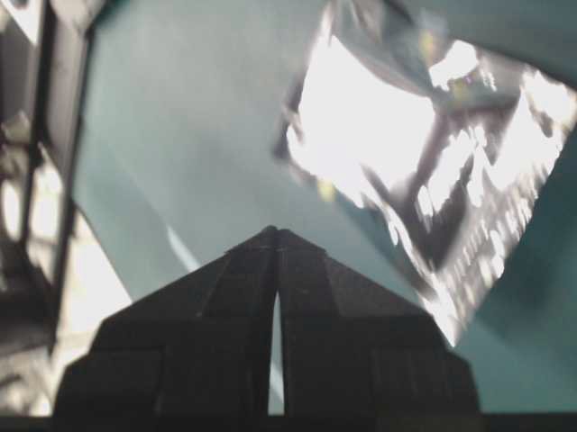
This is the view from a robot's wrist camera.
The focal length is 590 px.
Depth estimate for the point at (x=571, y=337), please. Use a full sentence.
The range from the camera to the point at (x=571, y=337) is 25.2 centimetres.

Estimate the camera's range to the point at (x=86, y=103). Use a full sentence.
The depth at the point at (x=86, y=103) is 68.9 centimetres.

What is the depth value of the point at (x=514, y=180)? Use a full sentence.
The point at (x=514, y=180) appears at a camera distance of 26.2 centimetres.

